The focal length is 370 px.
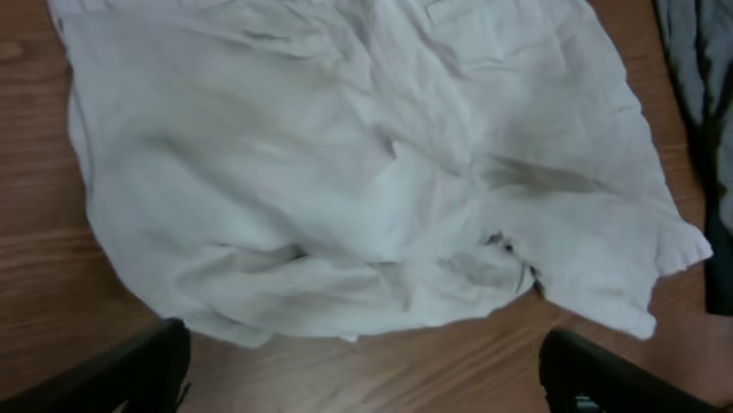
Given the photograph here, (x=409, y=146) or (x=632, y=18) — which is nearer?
(x=409, y=146)

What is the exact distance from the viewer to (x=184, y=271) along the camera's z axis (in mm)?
255

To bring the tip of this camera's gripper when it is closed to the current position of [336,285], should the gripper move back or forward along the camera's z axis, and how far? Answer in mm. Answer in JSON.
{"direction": "forward", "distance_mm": 187}

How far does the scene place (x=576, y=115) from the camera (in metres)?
0.425

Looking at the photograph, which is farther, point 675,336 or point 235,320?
point 675,336

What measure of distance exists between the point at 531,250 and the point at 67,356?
40.7 centimetres

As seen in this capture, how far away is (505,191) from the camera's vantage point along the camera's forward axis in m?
0.383

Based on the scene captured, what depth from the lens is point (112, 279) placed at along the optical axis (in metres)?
0.255

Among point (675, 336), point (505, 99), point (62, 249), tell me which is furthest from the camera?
point (675, 336)

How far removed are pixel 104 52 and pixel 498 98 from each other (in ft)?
1.125

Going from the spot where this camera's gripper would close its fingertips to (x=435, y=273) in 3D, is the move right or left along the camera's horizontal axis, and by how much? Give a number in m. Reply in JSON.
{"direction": "right", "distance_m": 0.058}

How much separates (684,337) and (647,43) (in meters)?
0.389

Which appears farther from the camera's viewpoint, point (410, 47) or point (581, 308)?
point (581, 308)

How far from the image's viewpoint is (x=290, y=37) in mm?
305

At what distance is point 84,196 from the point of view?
0.250 metres

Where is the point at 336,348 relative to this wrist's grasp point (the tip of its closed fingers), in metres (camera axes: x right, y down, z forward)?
(-0.026, 0.085, 0.218)

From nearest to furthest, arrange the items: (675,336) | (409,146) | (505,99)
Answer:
(409,146)
(505,99)
(675,336)

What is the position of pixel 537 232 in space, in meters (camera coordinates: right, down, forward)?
(0.182, 0.027, 0.399)

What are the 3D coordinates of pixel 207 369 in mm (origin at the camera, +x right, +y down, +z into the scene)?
(-120, 121, 276)

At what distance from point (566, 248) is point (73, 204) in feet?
1.487

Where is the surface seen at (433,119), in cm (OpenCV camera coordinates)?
(6.2, -8.3, 35.4)

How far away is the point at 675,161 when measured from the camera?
490 millimetres

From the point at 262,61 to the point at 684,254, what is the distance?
0.524 meters

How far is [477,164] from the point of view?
1.217 ft

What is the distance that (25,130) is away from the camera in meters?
0.239

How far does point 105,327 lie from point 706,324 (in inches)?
27.37

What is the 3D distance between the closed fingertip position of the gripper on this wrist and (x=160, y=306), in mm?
209
